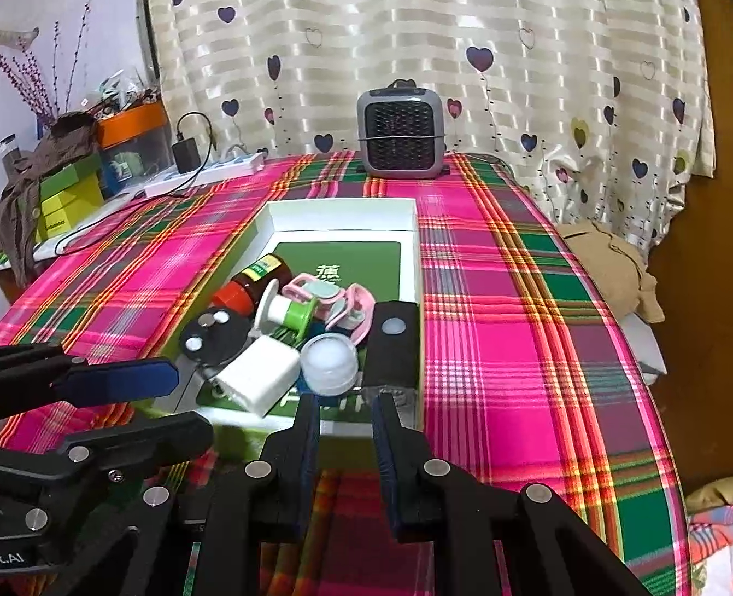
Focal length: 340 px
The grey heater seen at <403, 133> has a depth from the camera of 416 millimetres.
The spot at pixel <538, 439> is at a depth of 147 millimetres.
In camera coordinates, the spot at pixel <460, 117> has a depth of 677 millimetres.
